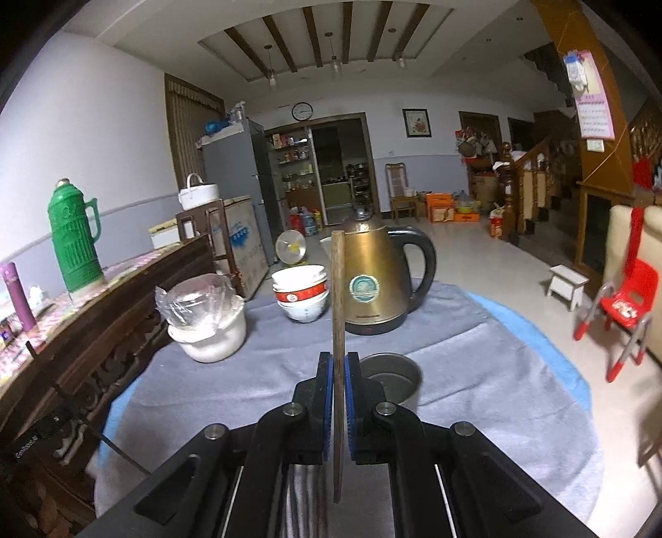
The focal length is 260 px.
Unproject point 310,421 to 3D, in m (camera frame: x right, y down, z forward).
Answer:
(-0.008, 0.042, 0.075)

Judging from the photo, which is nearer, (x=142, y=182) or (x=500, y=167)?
(x=142, y=182)

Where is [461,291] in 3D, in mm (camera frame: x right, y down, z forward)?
(312, 0, 571)

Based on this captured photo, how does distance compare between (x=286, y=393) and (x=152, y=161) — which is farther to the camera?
(x=152, y=161)

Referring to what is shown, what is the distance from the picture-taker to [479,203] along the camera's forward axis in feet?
12.651

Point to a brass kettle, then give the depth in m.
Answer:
(372, 282), 0.447 m

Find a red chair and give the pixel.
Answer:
(625,306)

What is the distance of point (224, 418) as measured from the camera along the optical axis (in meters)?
0.342

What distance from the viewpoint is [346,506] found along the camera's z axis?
0.671 ft

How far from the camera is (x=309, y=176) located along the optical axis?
439.1 cm

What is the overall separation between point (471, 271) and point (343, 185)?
11.232 feet

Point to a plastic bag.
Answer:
[207, 327]

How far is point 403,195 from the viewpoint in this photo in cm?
423.4

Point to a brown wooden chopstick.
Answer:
(338, 298)

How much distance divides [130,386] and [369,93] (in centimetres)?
498.3

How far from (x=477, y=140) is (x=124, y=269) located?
5518 mm

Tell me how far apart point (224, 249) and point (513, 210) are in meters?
3.107

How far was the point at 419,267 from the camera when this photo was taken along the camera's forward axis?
7.437 feet

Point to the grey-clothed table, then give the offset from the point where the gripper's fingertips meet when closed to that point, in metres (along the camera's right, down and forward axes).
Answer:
(476, 373), offset (0.221, 0.091, 0.213)

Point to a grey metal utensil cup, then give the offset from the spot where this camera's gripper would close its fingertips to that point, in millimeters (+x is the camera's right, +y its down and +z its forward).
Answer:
(391, 379), offset (65, 66, 152)

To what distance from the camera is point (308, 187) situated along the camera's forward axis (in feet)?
14.186

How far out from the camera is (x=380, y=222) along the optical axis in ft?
1.487
